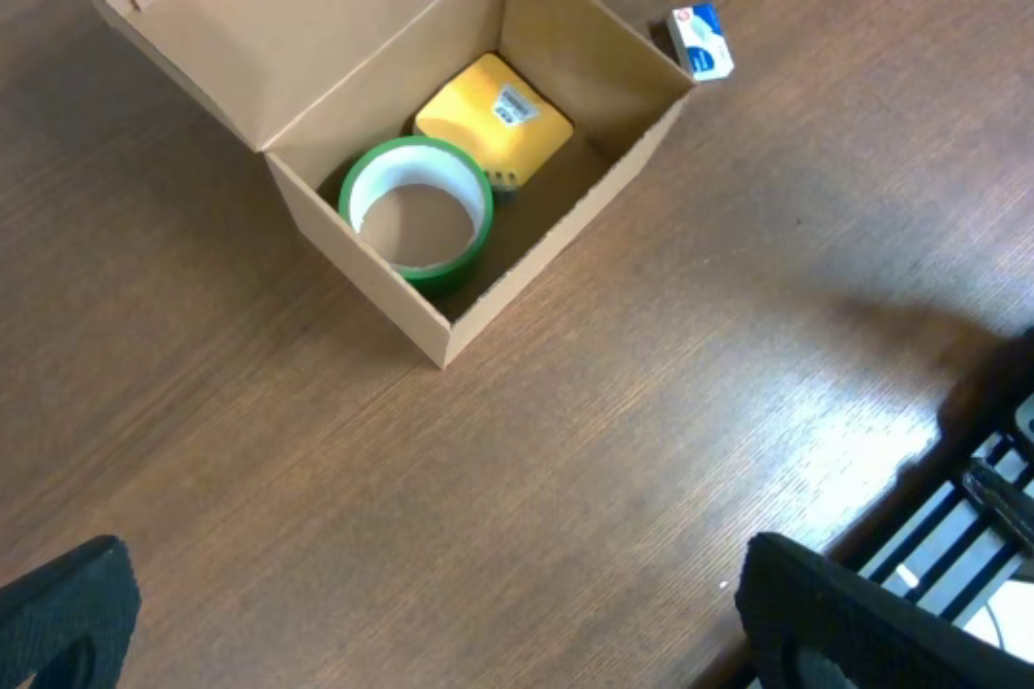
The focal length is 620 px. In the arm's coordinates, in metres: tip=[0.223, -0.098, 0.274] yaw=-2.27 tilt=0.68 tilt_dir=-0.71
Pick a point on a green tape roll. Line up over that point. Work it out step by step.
Green tape roll: pixel (408, 161)
Spot straight below the gripper: (437, 508)
Error right in the picture: about -0.022 m
Error up in the picture: about 0.211 m
Picture right, in the arm's axes = (cos(yaw), sin(yaw)) = (cos(-2.27), sin(-2.27)) = (-0.644, -0.765)
Picture up, in the arm's axes = (-sin(yaw), cos(yaw)) = (0.765, -0.644)
Move = error right * picture right + error up * picture up = -0.022 * (-0.644, -0.765) + 0.211 * (0.765, -0.644) = (0.176, -0.119) m
Target = tip + move = (0.223, -0.098) + (0.176, -0.119) = (0.399, -0.217) m
Distance to move = sqrt(0.176^2 + (-0.119)^2) = 0.212 m
Lined up before the move (within 0.02 m)? 0.212 >= 0.02, so no
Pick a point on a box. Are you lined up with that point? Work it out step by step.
Box: pixel (314, 73)
Spot straight below the gripper: (437, 508)
Error right in the picture: about -0.068 m
Error up in the picture: about 0.222 m
Picture right, in the arm's axes = (cos(yaw), sin(yaw)) = (cos(-2.27), sin(-2.27)) = (-0.644, -0.765)
Picture up, in the arm's axes = (-sin(yaw), cos(yaw)) = (0.765, -0.644)
Move = error right * picture right + error up * picture up = -0.068 * (-0.644, -0.765) + 0.222 * (0.765, -0.644) = (0.214, -0.091) m
Target = tip + move = (0.223, -0.098) + (0.214, -0.091) = (0.437, -0.189) m
Distance to move = sqrt(0.214^2 + (-0.091)^2) = 0.233 m
Lined up (within 0.02 m)? 0.233 >= 0.02, so no
